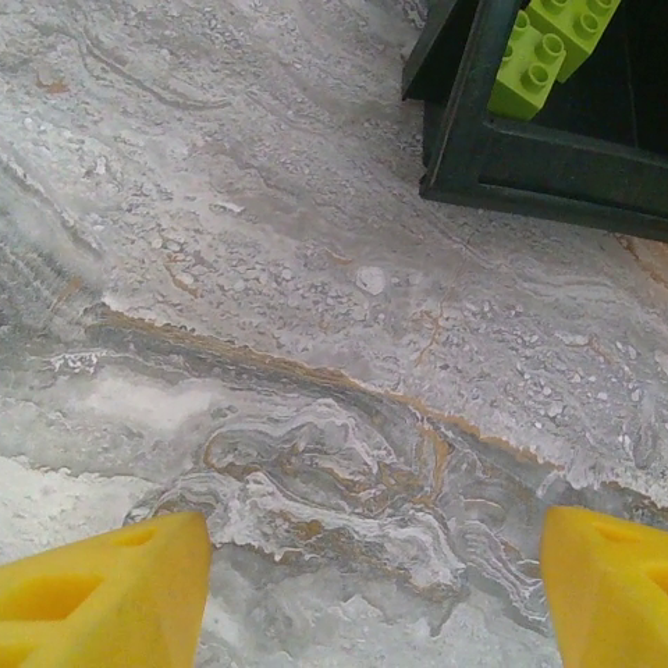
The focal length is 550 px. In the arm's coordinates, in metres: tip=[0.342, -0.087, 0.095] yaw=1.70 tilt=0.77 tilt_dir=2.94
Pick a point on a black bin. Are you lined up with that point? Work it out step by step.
Black bin: at (565, 174)
Spot straight below the gripper: (292, 515)
Error right in the picture: about 0.076 m
Error up in the picture: about 0.106 m
Picture right, in the arm's axes = (cos(yaw), sin(yaw)) = (cos(1.70), sin(1.70)) = (-0.129, 0.992)
Picture up, in the arm's axes = (-sin(yaw), cos(yaw)) = (-0.992, -0.129)
Move = error right * picture right + error up * picture up = 0.076 * (-0.129, 0.992) + 0.106 * (-0.992, -0.129) = (-0.115, 0.062) m
Target = tip + move = (0.342, -0.087) + (-0.115, 0.062) = (0.227, -0.025) m
Distance to move = sqrt((-0.115)^2 + 0.062^2) = 0.131 m
Lined up (within 0.02 m)? 0.131 >= 0.02, so no
